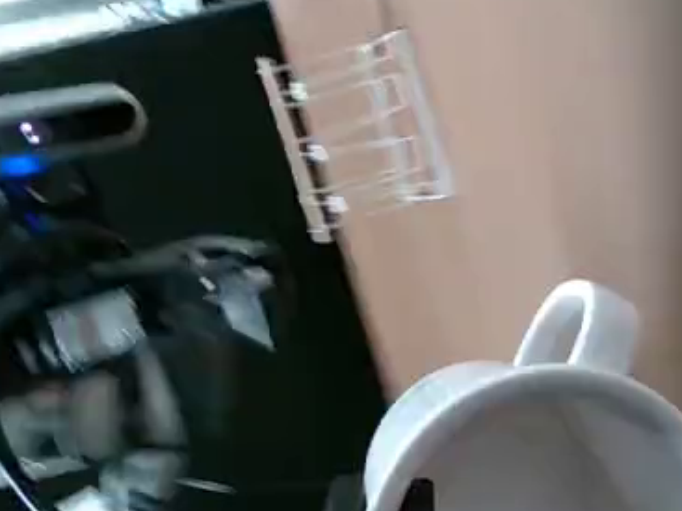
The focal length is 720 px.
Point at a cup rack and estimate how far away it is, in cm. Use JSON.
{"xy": [357, 125], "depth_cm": 116.9}
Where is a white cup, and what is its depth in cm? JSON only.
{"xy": [563, 467], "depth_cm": 17.9}
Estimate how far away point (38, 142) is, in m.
0.281
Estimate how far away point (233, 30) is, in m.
1.399
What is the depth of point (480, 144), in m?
0.869
